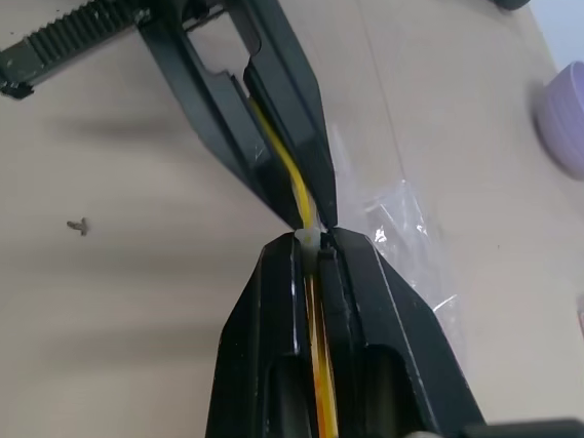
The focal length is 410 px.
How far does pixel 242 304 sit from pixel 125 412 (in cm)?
10.0

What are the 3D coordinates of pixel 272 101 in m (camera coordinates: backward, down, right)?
(-0.107, -0.031, -0.005)

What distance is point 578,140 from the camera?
1.244 ft

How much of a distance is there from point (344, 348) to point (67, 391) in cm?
11.4

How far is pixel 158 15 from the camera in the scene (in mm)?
105

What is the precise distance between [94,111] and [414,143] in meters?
0.213

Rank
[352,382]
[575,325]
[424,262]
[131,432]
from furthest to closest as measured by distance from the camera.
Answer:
[575,325] → [424,262] → [131,432] → [352,382]

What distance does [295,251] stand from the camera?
3.34 inches

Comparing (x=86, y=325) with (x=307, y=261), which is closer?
(x=307, y=261)

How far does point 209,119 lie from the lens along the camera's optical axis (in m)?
0.107

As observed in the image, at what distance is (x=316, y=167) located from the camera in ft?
0.363

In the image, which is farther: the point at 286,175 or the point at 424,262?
the point at 424,262

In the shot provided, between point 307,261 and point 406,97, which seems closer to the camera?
point 307,261

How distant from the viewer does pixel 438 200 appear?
286mm

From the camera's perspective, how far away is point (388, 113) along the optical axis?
0.285 m

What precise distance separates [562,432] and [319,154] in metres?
0.079

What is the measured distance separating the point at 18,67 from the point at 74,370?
3.85 inches

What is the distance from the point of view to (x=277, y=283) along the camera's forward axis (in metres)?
0.074

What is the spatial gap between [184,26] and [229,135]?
34 mm

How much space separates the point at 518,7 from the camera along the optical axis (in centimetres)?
47.6

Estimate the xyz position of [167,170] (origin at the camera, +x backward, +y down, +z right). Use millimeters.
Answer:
(-173, -21, -54)

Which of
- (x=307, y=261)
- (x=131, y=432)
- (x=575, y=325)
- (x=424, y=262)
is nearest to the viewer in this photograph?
(x=307, y=261)

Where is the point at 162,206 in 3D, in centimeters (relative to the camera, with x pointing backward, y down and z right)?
(-16.8, -0.5, -5.4)
